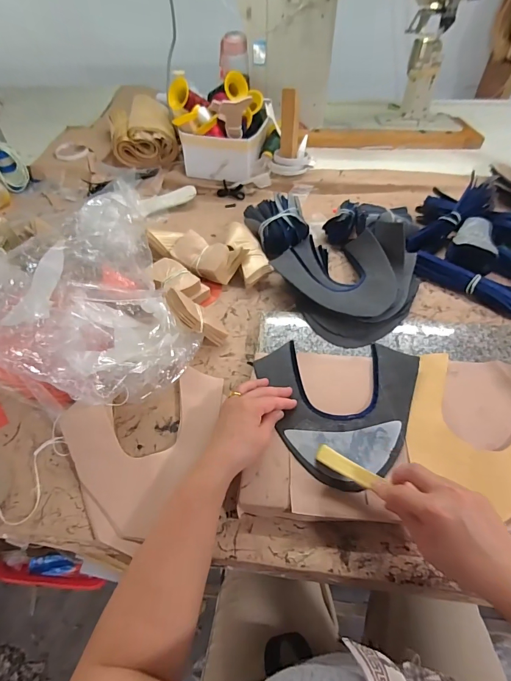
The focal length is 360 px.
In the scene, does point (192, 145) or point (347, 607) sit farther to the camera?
point (347, 607)

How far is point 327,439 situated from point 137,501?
0.235 metres

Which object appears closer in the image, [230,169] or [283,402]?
[283,402]

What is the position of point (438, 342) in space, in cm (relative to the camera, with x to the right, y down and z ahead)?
(27.6, 0.3, 53.7)

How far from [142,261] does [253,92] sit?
0.571 metres

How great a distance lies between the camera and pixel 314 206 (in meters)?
0.800

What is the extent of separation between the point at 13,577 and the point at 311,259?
95.2 centimetres

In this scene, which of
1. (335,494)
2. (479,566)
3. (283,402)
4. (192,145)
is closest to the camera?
(479,566)

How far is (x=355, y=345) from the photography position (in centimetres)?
53.9

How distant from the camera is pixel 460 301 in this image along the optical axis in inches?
24.10

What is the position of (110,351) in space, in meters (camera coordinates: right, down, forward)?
(-0.205, 0.016, 0.503)

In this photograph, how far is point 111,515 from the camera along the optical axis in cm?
40.4

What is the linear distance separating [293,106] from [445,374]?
60.4 centimetres

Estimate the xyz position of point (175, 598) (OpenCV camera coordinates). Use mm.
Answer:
(-72, 235, 324)

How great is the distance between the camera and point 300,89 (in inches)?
34.96

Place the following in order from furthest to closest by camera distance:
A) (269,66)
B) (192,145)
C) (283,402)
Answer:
(269,66), (192,145), (283,402)

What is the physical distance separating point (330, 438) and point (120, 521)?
0.262m

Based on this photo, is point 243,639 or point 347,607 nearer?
point 243,639

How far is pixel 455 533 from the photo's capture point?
303 mm

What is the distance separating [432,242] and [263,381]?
1.481 feet

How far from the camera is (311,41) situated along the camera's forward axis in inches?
32.49

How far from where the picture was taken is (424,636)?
46.6cm

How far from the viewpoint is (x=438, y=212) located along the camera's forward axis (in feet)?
2.320
